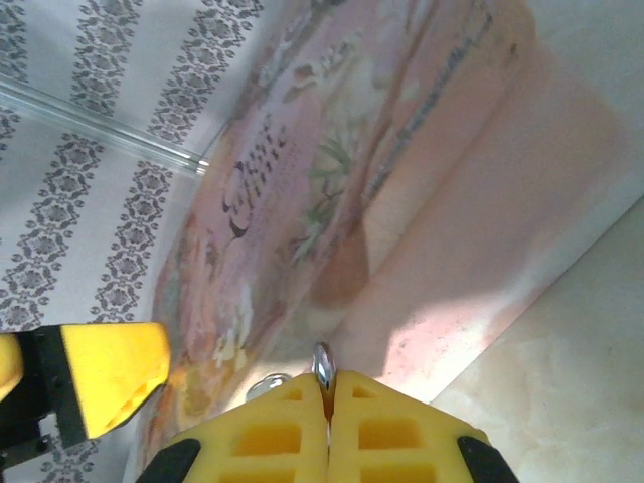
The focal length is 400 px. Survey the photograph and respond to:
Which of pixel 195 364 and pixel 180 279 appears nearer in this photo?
pixel 195 364

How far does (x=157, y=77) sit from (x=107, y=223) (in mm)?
280

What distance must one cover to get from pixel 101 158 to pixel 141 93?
164 millimetres

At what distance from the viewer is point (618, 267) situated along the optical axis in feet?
0.392

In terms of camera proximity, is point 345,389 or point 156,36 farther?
point 156,36

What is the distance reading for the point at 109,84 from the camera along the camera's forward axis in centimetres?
66.6

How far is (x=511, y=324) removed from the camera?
0.467 feet

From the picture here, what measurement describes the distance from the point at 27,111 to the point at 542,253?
0.855m

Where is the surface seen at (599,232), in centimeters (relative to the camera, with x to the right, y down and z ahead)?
(8.8, -0.4, 12.5)

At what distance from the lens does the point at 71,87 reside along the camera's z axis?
0.678m

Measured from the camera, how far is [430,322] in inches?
5.17

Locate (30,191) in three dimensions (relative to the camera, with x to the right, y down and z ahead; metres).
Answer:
(-0.501, -0.093, 0.673)

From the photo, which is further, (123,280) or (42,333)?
(123,280)

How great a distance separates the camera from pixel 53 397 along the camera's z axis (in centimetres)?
19.5

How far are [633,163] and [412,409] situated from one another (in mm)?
109

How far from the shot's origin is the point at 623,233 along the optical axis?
0.396ft

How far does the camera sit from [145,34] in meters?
0.568

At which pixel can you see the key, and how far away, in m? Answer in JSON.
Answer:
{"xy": [322, 362], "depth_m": 0.090}
